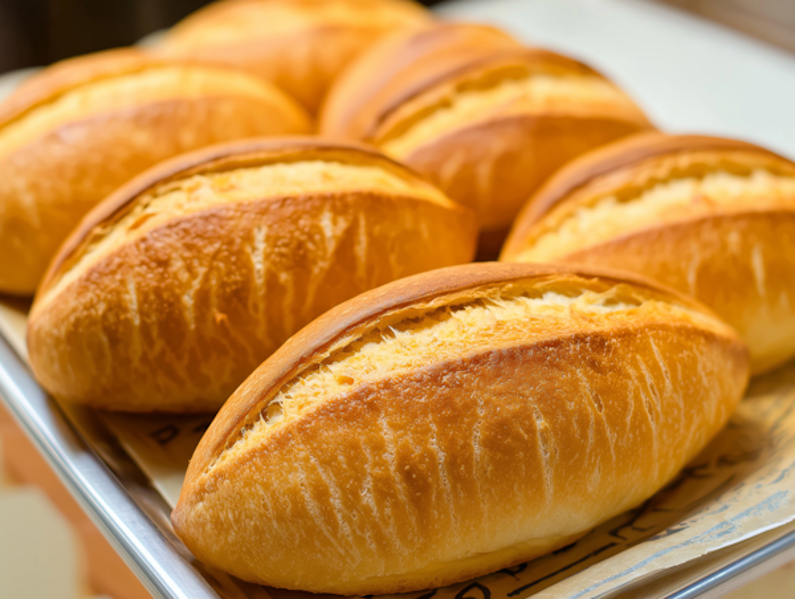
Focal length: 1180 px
Find the true width of the bread roll @ (455, 427).
7.3 centimeters
distance camera the bread roll @ (455, 427)
28.0 centimeters
How long is the bread roll @ (455, 427) in reality?
14.5 centimeters
